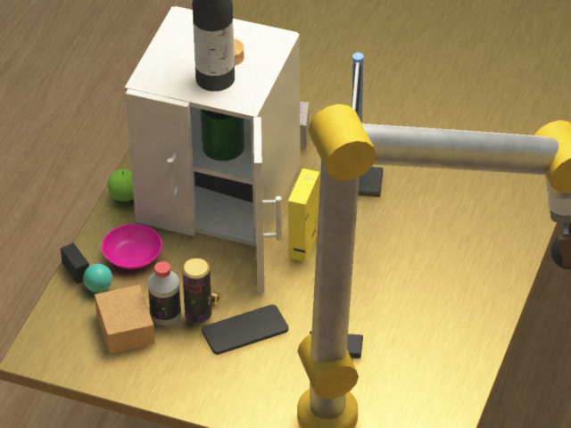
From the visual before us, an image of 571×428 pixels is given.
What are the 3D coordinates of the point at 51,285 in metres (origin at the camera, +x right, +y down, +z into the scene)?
(-0.461, 0.141, 4.459)

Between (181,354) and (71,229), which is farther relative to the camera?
(71,229)

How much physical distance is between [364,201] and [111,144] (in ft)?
5.19

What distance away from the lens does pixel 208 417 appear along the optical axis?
421.5cm

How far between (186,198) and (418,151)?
2.745ft

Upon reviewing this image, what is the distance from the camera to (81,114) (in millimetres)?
6147

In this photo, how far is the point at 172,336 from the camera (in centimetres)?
436.0

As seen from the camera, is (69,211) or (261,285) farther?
(69,211)

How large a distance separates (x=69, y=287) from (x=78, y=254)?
6.7 centimetres

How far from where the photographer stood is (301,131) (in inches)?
184.83

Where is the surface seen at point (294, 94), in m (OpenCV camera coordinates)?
(0.019, -0.239, 4.522)

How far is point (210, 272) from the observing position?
14.160 feet

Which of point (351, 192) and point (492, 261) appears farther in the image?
point (492, 261)

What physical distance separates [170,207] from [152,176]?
81mm

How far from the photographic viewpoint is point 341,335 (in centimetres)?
401.4

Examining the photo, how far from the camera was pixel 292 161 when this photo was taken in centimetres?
462.7

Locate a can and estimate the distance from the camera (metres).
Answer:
(197, 291), 4.315 metres

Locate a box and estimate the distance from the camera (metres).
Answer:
(74, 262), 4.440 metres

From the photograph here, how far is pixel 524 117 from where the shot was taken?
4.79 metres
